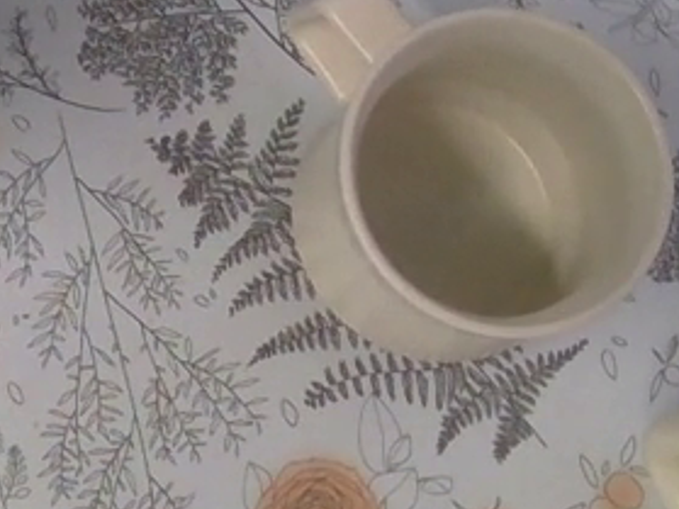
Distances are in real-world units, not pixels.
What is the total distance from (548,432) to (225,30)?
172 mm

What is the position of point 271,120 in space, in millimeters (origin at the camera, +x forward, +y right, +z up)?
(362, -25, 46)

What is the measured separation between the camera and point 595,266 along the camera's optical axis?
0.331 meters

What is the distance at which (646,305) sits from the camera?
0.376m

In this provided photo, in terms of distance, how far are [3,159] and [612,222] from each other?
0.192 metres

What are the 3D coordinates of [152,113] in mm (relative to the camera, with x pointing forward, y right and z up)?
(354, -65, 49)

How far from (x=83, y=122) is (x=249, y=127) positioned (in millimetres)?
57

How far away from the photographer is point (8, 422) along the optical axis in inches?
12.98

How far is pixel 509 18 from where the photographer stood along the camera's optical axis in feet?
0.964

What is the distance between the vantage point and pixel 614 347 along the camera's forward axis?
372 millimetres

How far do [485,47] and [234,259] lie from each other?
0.345 feet

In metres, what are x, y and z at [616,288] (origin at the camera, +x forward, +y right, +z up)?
(0.291, 0.069, -0.009)

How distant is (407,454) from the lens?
353 mm

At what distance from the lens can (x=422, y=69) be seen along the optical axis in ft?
1.054

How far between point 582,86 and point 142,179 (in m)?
0.139

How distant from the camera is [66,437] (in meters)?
0.333

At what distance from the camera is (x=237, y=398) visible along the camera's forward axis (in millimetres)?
345
